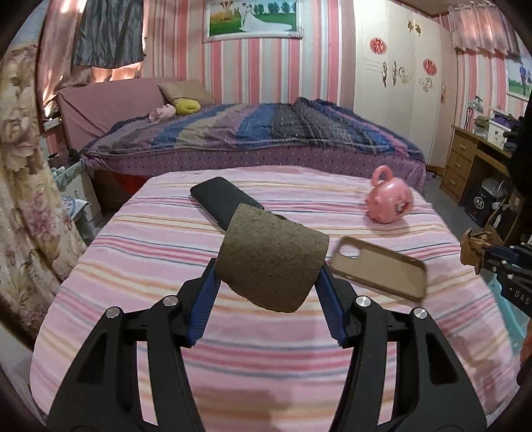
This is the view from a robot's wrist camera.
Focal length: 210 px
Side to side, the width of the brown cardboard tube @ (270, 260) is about 5 centimetres.
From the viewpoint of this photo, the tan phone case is 24 centimetres away.
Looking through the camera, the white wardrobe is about 150 centimetres away.
